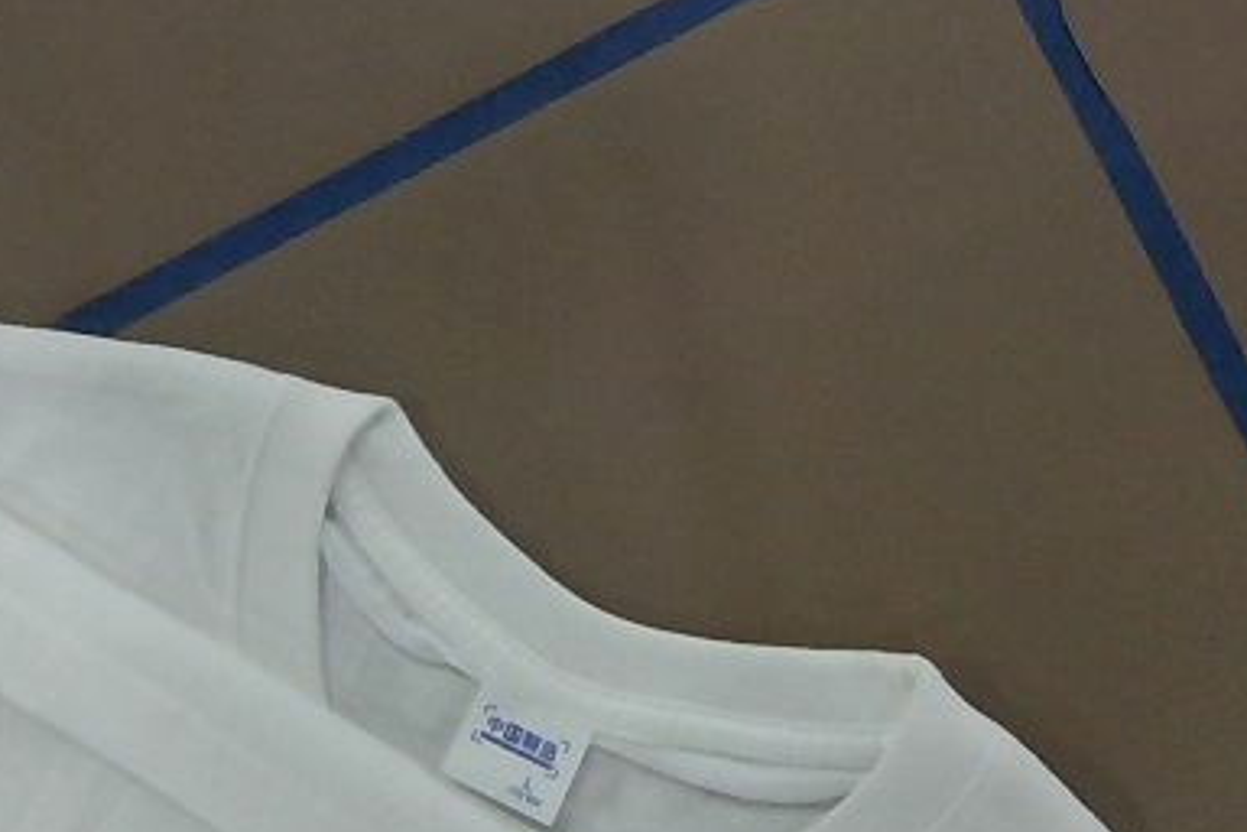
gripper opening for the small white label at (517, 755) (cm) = 2.9
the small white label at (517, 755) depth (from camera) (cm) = 36.5
